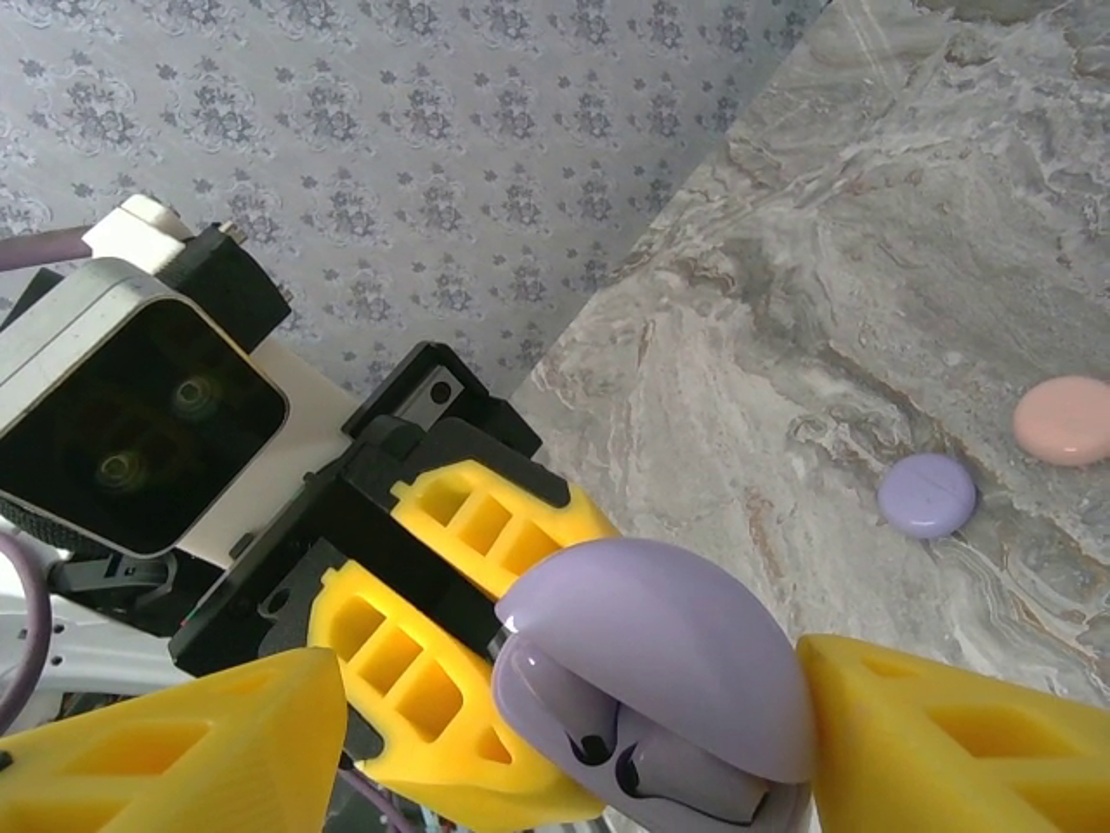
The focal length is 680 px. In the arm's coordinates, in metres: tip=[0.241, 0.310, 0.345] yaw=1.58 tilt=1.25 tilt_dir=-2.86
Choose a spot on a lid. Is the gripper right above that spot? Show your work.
Lid: pixel (670, 651)
Spot straight below the gripper: (564, 673)
Gap right in the image: about 0.018 m
Gap up in the image: about -0.003 m
Image right, in the arm's axes = (cos(yaw), sin(yaw)) = (cos(1.58), sin(1.58)) = (-0.009, 1.000)
Image up, in the arm's axes = (-sin(yaw), cos(yaw)) = (-1.000, -0.009)
Move = gap right * image right + gap up * image up = 0.018 * (-0.009, 1.000) + (-0.003) * (-1.000, -0.009) = (0.003, 0.018) m
Goal = tip + move = (0.241, 0.310) + (0.003, 0.018) = (0.244, 0.328) m
Distance to move = sqrt(0.003^2 + 0.018^2) = 0.018 m
Lined up (within 0.02 m)? 0.018 < 0.02, so yes
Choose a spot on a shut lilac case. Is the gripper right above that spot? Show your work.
Shut lilac case: pixel (928, 493)
Spot straight below the gripper: (564, 673)
Gap right in the image: about 0.020 m
Gap up in the image: about 0.175 m
Image right, in the arm's axes = (cos(yaw), sin(yaw)) = (cos(1.58), sin(1.58)) = (-0.009, 1.000)
Image up, in the arm's axes = (-sin(yaw), cos(yaw)) = (-1.000, -0.009)
Move = gap right * image right + gap up * image up = 0.020 * (-0.009, 1.000) + 0.175 * (-1.000, -0.009) = (-0.175, 0.018) m
Goal = tip + move = (0.241, 0.310) + (-0.175, 0.018) = (0.066, 0.328) m
Distance to move = sqrt((-0.175)^2 + 0.018^2) = 0.176 m
Lined up (within 0.02 m)? 0.176 >= 0.02, so no
